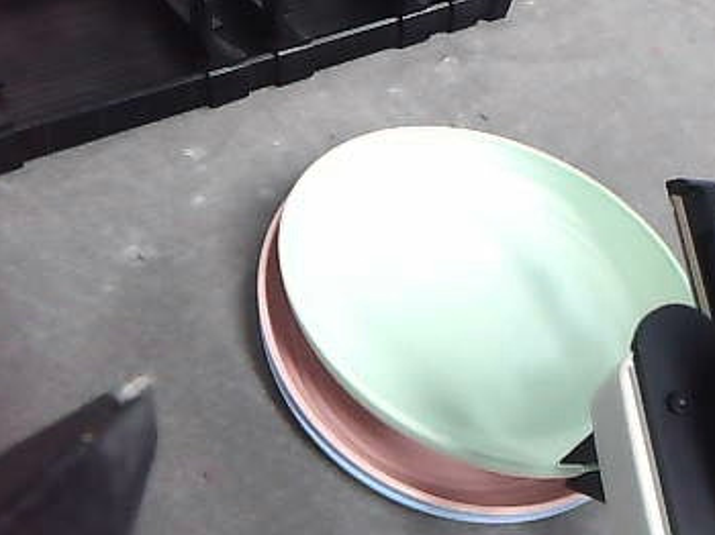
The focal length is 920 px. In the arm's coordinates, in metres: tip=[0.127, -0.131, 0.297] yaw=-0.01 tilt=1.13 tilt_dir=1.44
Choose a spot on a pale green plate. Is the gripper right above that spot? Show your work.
Pale green plate: at (468, 280)
Going straight down, the gripper lands: below the image
Gap right in the image ≈ 0.056 m
Gap up in the image ≈ 0.214 m
Image right, in the arm's axes = (cos(yaw), sin(yaw)) = (cos(-0.01), sin(-0.01)) = (1.000, -0.010)
Image up, in the arm's axes = (-sin(yaw), cos(yaw)) = (0.010, 1.000)
Move = gap right × image right + gap up × image up = 0.056 × (1.000, -0.010) + 0.214 × (0.010, 1.000) = (0.058, 0.213) m
Target = tip + move = (0.127, -0.131) + (0.058, 0.213) = (0.185, 0.082) m
Length of the move = √(0.058² + 0.213²) = 0.221 m
Lined up (within 0.02 m)? 0.221 ≥ 0.02, so no
